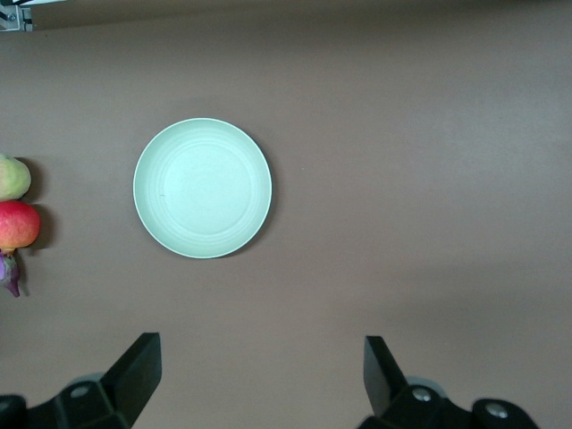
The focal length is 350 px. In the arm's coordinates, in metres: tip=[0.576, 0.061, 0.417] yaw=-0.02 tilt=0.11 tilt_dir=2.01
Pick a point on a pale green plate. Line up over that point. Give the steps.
Pale green plate: pixel (203, 182)
Spot straight below the gripper: (292, 247)
Offset right in the image: about -0.147 m
Offset up in the image: about 0.109 m
Image right, in the arm's axes = (cos(yaw), sin(yaw)) = (cos(-0.02), sin(-0.02)) = (1.000, -0.020)
Image up, in the arm's axes = (-sin(yaw), cos(yaw)) = (0.020, 1.000)
Move = offset right * image right + offset up * image up = -0.147 * (1.000, -0.020) + 0.109 * (0.020, 1.000) = (-0.145, 0.112) m
Goal = tip + move = (0.576, 0.061) + (-0.145, 0.112) = (0.431, 0.173) m
Distance to move = sqrt((-0.145)^2 + 0.112^2) = 0.183 m
Lined up before the move (within 0.02 m)? 0.183 >= 0.02, so no
